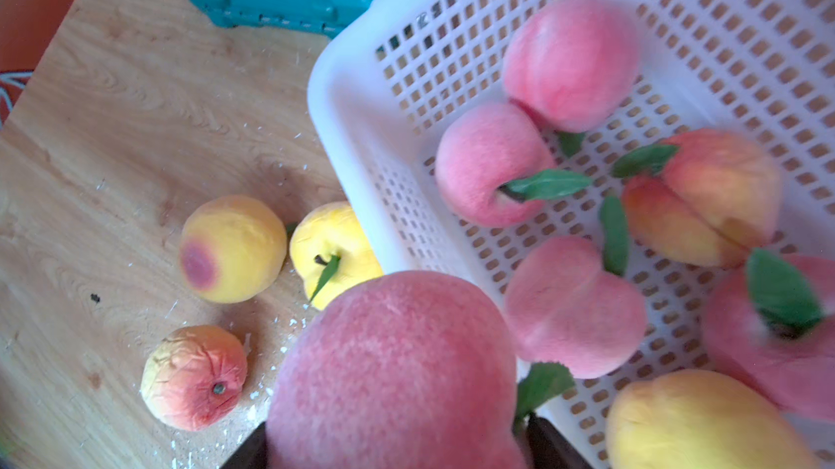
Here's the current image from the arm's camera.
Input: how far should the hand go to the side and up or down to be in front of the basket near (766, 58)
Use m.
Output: 0.210 m to the right and 0.094 m up in the end effector's frame.
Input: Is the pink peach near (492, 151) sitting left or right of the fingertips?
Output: From what I can see, right.
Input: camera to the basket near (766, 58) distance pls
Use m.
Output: 0.194 m or so.
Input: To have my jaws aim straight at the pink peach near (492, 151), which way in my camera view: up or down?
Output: Should be up.
